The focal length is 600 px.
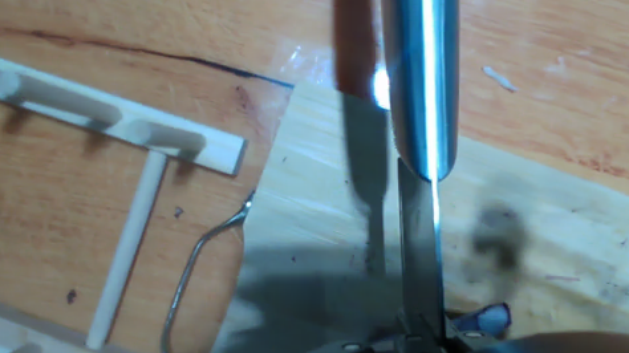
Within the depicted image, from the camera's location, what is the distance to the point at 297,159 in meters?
0.29

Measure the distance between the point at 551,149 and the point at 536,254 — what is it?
57 millimetres

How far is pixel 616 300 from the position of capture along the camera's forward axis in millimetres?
294

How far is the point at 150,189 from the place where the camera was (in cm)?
30.7

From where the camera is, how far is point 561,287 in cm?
29.4

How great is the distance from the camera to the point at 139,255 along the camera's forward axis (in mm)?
309

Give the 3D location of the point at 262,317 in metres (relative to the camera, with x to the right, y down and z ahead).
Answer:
(-0.026, 0.069, 0.293)

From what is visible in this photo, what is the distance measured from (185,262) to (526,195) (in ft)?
0.57

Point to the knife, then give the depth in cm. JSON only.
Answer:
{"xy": [421, 105], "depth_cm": 17.9}

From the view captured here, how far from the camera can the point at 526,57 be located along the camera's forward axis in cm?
31.2

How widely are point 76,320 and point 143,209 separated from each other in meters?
0.07

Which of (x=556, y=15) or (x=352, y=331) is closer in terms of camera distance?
(x=352, y=331)

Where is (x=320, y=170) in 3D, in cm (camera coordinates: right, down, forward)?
(0.3, -0.3, 29.4)

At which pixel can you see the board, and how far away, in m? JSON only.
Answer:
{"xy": [325, 224], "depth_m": 0.293}

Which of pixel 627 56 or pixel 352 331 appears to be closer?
pixel 352 331

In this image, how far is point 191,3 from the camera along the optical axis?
313 mm

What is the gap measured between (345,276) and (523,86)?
5.30 inches

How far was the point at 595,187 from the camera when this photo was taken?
296 mm

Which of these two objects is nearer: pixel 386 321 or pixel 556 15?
pixel 386 321
